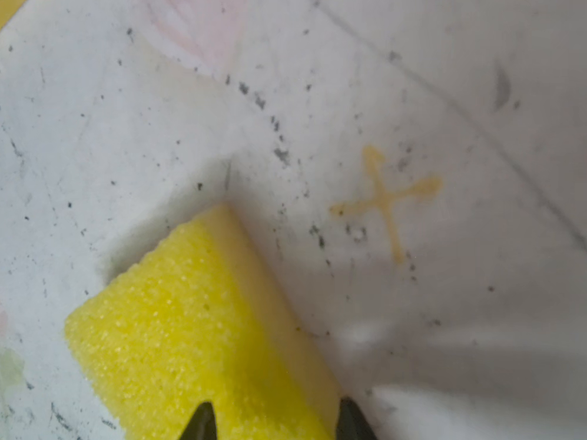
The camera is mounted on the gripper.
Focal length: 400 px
Query: Distance of the spot at [561, 413] from the lens? Measure in meters.
Result: 0.091 metres.
Query: Distance of the spot at [531, 258] from the lens? Measure in meters.
Result: 0.084 metres.
Query: Distance of the spot at [445, 406] from the lens? Measure in meters.
Result: 0.101 metres.
